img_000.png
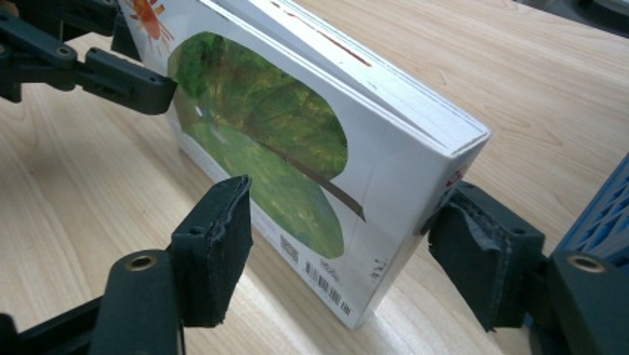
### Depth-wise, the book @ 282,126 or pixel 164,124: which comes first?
the book @ 282,126

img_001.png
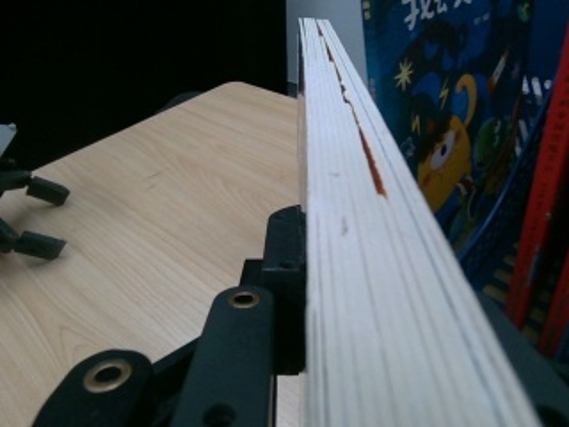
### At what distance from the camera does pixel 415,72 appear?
228 millimetres

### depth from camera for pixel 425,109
247 millimetres

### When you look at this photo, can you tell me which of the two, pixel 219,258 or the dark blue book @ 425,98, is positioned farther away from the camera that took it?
pixel 219,258

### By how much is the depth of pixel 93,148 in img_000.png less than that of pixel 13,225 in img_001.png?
207 millimetres

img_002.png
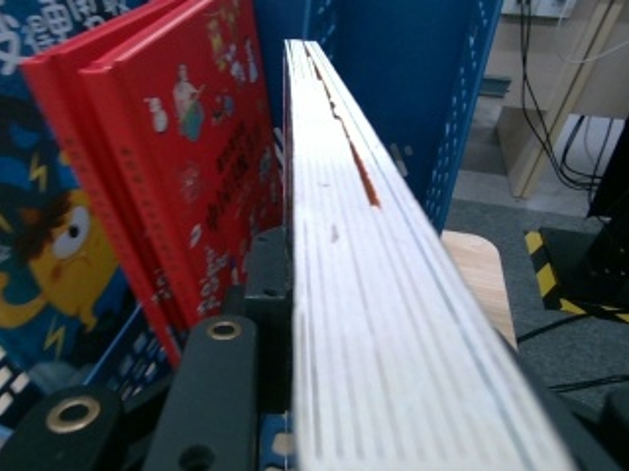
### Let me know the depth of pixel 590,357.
1092 millimetres

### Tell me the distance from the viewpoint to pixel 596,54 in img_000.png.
303 millimetres

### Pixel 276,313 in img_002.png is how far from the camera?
85 millimetres

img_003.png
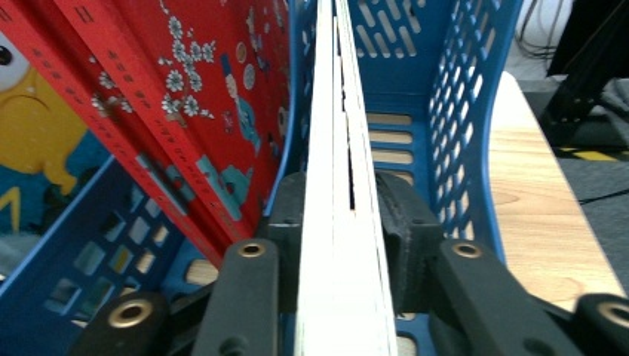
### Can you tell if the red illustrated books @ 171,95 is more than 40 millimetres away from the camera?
yes

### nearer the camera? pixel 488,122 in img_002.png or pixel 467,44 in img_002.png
pixel 467,44 in img_002.png

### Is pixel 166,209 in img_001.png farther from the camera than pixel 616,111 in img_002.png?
no

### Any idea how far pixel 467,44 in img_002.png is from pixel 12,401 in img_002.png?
371 millimetres

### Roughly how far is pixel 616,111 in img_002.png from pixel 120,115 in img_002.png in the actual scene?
1584 millimetres

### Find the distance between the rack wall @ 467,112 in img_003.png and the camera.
159 millimetres

